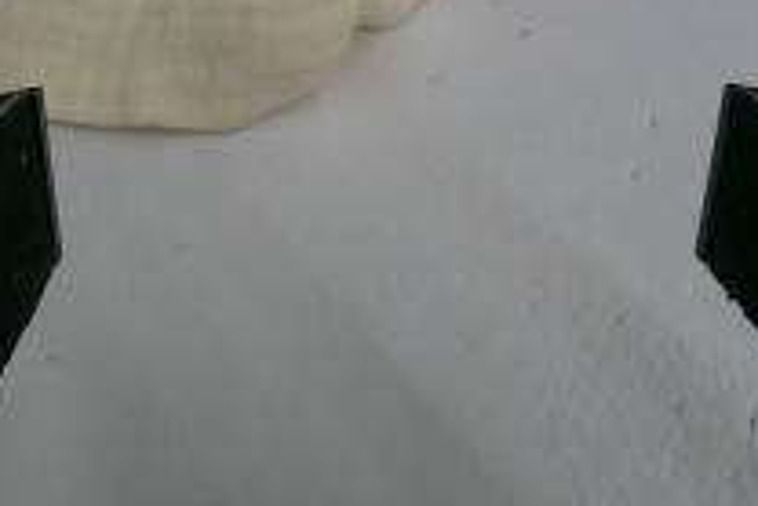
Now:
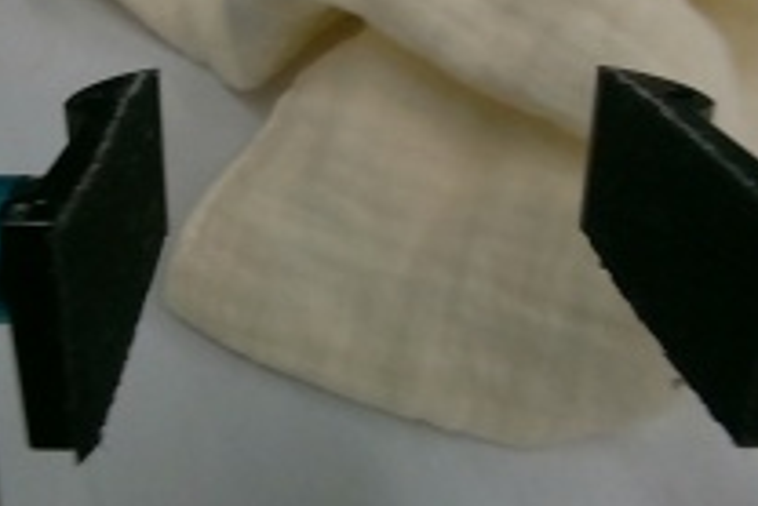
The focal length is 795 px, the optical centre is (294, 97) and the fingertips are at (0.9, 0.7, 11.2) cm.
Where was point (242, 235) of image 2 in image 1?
[0, 24]
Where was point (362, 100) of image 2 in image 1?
out of view
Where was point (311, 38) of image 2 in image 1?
out of view
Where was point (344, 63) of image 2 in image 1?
out of view
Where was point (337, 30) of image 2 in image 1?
out of view
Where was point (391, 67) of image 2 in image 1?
out of view
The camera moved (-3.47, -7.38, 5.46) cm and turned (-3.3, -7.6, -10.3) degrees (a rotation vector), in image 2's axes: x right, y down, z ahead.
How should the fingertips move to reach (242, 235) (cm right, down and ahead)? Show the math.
Same point in image 1: (0, 24)
Lens distortion: small
Without the rotation = (0, 24) rotated by (3.3, 7.6, 10.3) degrees = (133, -59)
Parallax in y = -59 - 235 = -294 px
Pixels from centre = -59 - 97 = -156 px
Depth = (focal length × move down - pixels from centre × move ahead) / parallax = (795 × (-7.38) - (-156) × 5.46) / (-294) = (-5867.1 - (-851.76)) / (-294) = -5015.34 / (-294) = 17.1 cm
Right of the camera = (x - centre x) × depth / focal length = (242 - 294) × 17.1 / 795 = -1.1 cm
Down from the camera = (y - centre y) × depth / focal length = (235 - 97) × 17.1 / 795 = 3.0 cm
Offset = (right, down, depth) - fingertips = (-1.1, 3.0, 17.1) - (0.9, 0.7, 11.2) = (-2.0, 2.3, 5.9) cm
Would the fingertips close on that exact spot? no
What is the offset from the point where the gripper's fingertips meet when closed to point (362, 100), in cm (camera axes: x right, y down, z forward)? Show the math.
Same point in image 1: out of view, so can't triangulate
Depth by eye ≈ 18.7 cm
Right of the camera = (x - centre x) × depth / focal length = (362 - 294) × 18.7 / 795 = 1.6 cm
Down from the camera = (y - centre y) × depth / focal length = (100 - 97) × 18.7 / 795 = 0.1 cm
Offset = (right, down, depth) - fingertips = (1.6, 0.1, 18.7) - (0.9, 0.7, 11.2) = (0.7, -0.6, 7.5) cm
Would the fingertips close on that exact spot? no
